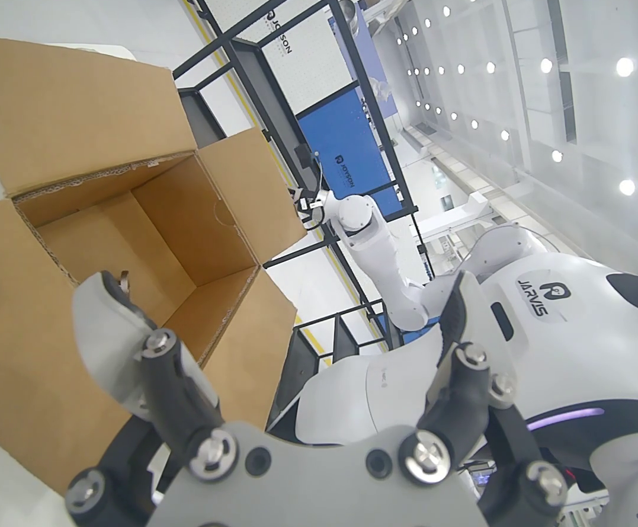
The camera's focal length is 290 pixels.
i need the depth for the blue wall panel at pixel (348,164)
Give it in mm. approx. 3063 millimeters
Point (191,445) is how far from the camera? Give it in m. approx. 0.063 meters
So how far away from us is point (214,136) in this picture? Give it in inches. approx. 49.8 inches
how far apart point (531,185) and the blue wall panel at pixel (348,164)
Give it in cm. approx. 414.0 centimeters
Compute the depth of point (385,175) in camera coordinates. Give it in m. approx. 3.109 meters
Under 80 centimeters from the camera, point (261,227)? yes
